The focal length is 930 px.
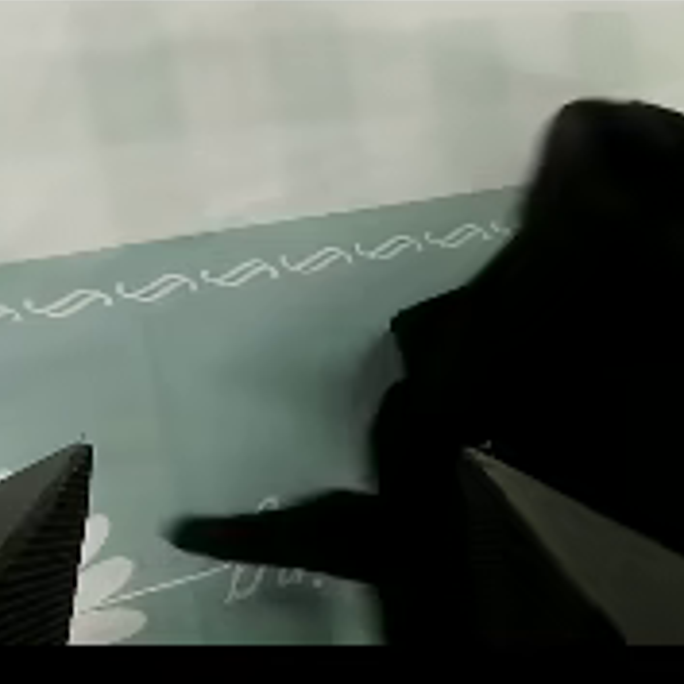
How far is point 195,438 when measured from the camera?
0.359 meters

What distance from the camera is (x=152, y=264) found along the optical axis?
0.356 meters

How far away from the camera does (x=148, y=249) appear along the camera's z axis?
1.166 ft

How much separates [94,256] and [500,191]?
185 millimetres

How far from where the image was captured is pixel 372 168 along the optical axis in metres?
0.397

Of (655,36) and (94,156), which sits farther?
(655,36)

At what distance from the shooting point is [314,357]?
0.382 metres

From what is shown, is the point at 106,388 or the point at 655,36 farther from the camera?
the point at 655,36

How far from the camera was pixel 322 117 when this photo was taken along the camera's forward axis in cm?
38.8

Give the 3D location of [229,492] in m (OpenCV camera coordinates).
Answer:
(-0.044, 0.059, 0.364)

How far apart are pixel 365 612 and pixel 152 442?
115 mm

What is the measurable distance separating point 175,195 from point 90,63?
5.9cm

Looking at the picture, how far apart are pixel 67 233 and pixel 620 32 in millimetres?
284

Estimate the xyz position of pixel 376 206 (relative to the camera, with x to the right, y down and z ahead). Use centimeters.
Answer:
(1.5, -5.8, 39.7)

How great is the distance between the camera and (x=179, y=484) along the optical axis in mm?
356

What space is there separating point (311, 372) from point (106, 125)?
12.7 cm

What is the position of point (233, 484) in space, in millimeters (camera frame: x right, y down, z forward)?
(-43, 57, 365)

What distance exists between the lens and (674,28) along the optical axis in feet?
1.541

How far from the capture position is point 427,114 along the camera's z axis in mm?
409

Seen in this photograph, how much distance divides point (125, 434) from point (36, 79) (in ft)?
0.452
